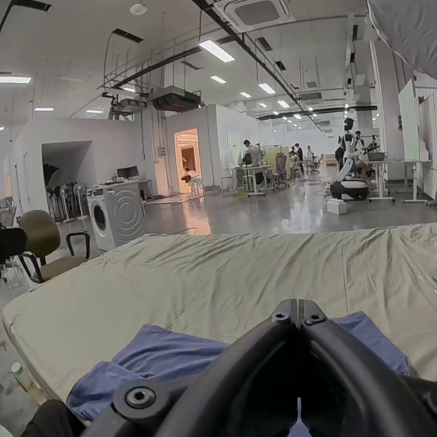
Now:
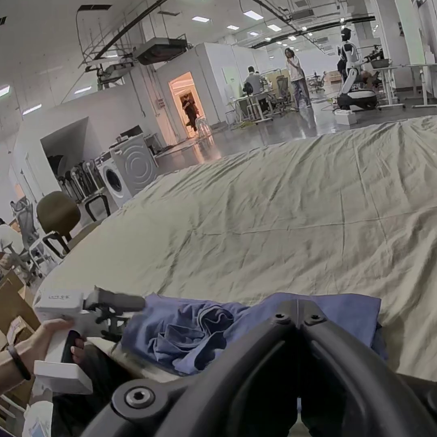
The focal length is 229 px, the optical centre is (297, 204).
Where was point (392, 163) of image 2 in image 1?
[378, 280]
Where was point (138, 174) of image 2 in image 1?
[125, 220]
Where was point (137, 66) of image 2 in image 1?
[150, 108]
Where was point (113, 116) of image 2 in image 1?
[115, 149]
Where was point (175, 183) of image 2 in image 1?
[161, 250]
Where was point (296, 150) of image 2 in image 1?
[286, 247]
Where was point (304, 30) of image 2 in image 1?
[310, 111]
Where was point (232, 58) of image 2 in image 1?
[238, 125]
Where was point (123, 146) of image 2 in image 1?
[117, 187]
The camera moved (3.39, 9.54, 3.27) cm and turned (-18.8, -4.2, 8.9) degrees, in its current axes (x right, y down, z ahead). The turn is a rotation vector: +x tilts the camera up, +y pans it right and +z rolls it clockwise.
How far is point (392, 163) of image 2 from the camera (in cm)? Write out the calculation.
In image 1: (378, 280)
Lens distortion: too large to triangulate
Estimated depth ≈ 65.1 cm
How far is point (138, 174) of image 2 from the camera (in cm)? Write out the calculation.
In image 1: (125, 220)
Lens distortion: too large to triangulate
Estimated depth ≈ 244.0 cm
